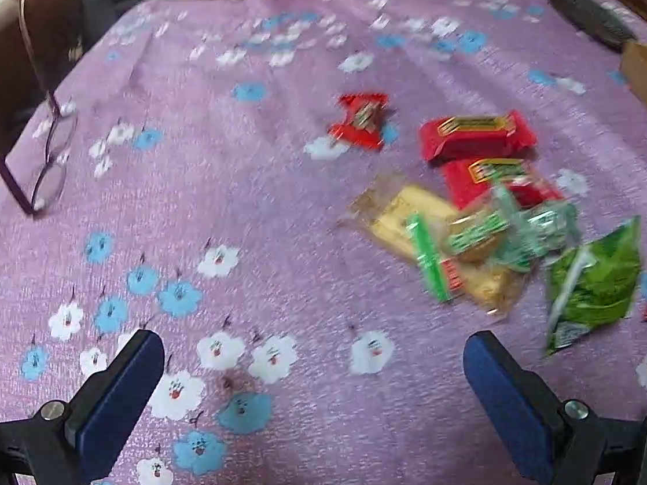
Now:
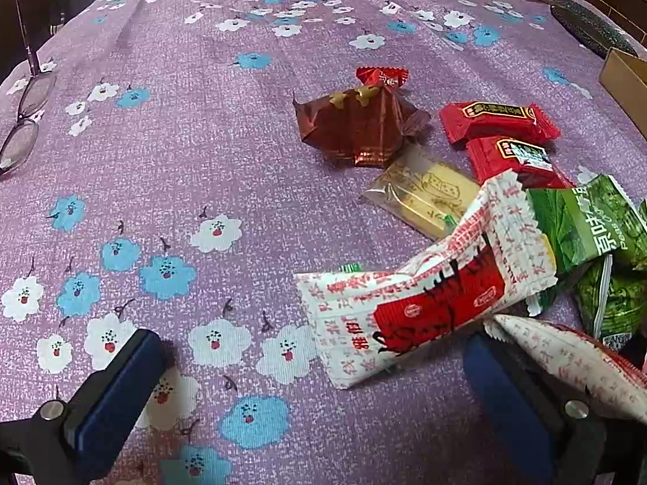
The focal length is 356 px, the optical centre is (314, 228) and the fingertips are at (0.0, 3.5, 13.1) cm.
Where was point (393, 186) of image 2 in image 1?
[361, 212]
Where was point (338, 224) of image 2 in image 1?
[317, 249]
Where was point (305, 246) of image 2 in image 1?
[289, 269]
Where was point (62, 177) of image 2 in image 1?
[92, 216]
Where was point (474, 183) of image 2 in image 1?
[443, 203]
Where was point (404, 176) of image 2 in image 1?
[374, 200]
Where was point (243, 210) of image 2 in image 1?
[240, 240]
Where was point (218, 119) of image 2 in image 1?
[220, 155]
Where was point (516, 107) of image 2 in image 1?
[493, 118]
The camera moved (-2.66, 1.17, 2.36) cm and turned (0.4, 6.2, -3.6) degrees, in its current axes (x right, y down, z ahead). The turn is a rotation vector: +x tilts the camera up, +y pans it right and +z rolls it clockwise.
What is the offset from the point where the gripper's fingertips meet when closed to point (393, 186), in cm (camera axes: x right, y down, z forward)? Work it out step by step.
Match in image 1: (361, 212)
Lens distortion: small
Without the rotation = (361, 212) rotated by (-0.4, -6.2, 3.6) degrees = (323, 216)
Shift in x = 323 − 393 = -70 px
Pixels from centre = 323 − 314 = 9 px
Depth = (focal length × move right − pixels from centre × move ahead) ÷ shift = (356 × (-2.66) − 9 × 2.36) ÷ (-70) = (-946.96 − 21.24) ÷ (-70) = -968.2 ÷ (-70) = 13.8 cm
Right of the camera = (x − centre x) × depth ÷ focal length = (393 − 314) × 13.8 ÷ 356 = 3.1 cm
Down from the camera = (y − centre y) × depth ÷ focal length = (186 − 228) × 13.8 ÷ 356 = -1.6 cm
Offset = (right, down, depth) − fingertips = (3.1, -1.6, 13.8) − (0.0, 3.5, 13.1) = (3.1, -5.1, 0.7) cm
Between the fingers? no
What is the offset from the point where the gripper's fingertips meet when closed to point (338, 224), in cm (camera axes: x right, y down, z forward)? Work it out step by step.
Match in image 1: (317, 249)
Lens distortion: small
Without the rotation = (317, 249) rotated by (-0.4, -6.2, 3.6) degrees = (277, 251)
Shift in x = 277 − 338 = -61 px
Pixels from centre = 277 − 314 = -37 px
Depth = (focal length × move right − pixels from centre × move ahead) ÷ shift = (356 × (-2.66) − (-37) × 2.36) ÷ (-61) = (-946.96 − (-87.32)) ÷ (-61) = -859.64 ÷ (-61) = 14.1 cm
Right of the camera = (x − centre x) × depth ÷ focal length = (338 − 314) × 14.1 ÷ 356 = 1.0 cm
Down from the camera = (y − centre y) × depth ÷ focal length = (224 − 228) × 14.1 ÷ 356 = -0.2 cm
Offset = (right, down, depth) − fingertips = (1.0, -0.2, 14.1) − (0.0, 3.5, 13.1) = (1.0, -3.7, 1.0) cm
Between the fingers? no
